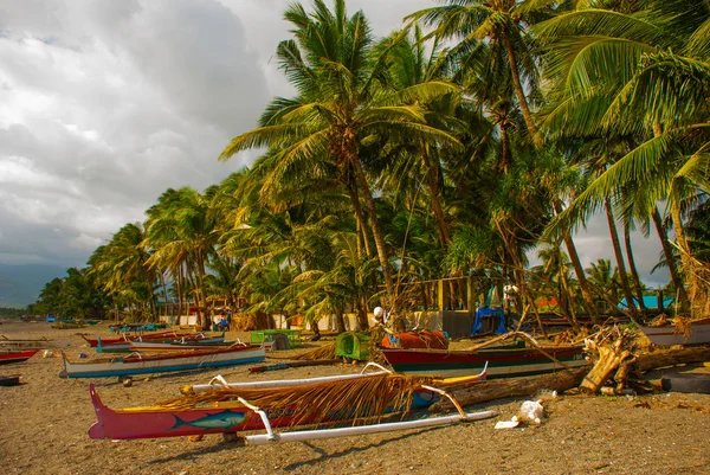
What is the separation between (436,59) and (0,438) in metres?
17.3

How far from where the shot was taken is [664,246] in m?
18.7

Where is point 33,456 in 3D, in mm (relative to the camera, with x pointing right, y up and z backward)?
(-4016, -2737, -6242)

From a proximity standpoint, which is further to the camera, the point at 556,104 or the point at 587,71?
the point at 556,104

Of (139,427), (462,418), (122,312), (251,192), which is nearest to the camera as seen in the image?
(139,427)

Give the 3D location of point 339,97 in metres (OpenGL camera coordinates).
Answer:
(-0.47, 4.13, -14.77)

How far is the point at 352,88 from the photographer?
14.9 m

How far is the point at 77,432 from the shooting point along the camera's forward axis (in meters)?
7.32

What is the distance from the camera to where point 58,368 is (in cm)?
1541

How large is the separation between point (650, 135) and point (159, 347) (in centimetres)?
1717

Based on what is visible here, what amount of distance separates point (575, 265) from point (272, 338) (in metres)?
10.5

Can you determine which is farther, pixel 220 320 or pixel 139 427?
pixel 220 320

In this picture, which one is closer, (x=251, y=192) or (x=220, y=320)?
(x=251, y=192)

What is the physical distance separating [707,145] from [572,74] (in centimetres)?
260

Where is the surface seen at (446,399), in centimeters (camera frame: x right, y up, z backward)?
(137, -242, -746)

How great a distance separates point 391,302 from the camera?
43.7 feet

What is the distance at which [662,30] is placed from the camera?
8.85m

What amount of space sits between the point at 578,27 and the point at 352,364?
9.35 meters

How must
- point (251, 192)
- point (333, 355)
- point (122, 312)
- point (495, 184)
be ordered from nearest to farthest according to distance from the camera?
point (333, 355) → point (495, 184) → point (251, 192) → point (122, 312)

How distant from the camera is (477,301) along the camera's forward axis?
28.7 metres

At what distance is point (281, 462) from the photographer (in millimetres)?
5602

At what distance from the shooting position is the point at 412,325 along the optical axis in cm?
1881

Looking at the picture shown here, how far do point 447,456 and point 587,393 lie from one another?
4.04 meters
